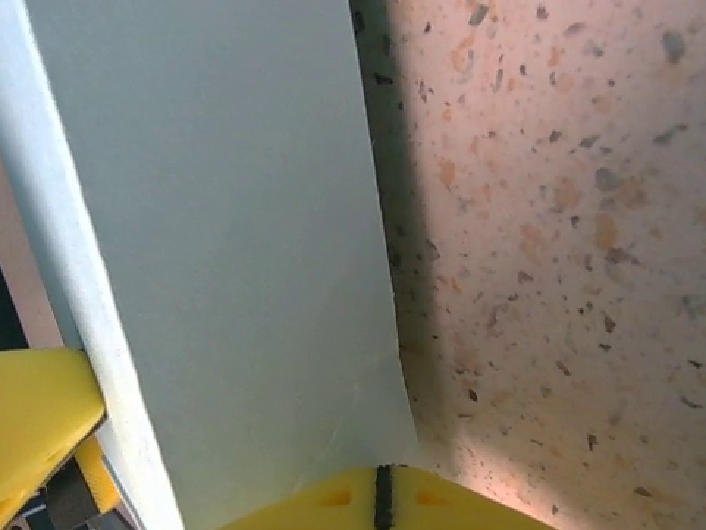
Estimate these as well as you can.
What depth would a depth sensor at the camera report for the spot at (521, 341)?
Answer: Looks like 85 millimeters.
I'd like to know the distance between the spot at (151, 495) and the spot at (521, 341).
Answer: Straight line: 65 millimeters.
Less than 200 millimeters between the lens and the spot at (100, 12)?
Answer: yes
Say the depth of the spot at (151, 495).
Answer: About 95 millimeters.
